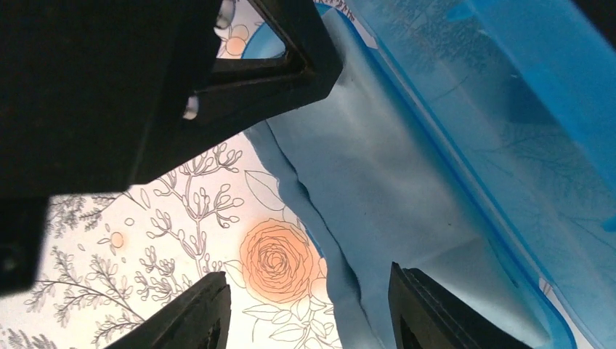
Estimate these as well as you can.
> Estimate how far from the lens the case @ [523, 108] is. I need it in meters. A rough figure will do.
0.11 m
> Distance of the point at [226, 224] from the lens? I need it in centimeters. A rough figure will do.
15 cm
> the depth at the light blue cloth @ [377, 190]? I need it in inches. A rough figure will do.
5 in
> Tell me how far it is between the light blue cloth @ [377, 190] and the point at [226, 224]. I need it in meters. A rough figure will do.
0.07 m
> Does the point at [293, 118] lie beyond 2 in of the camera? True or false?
True
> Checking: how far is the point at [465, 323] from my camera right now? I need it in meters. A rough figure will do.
0.06 m
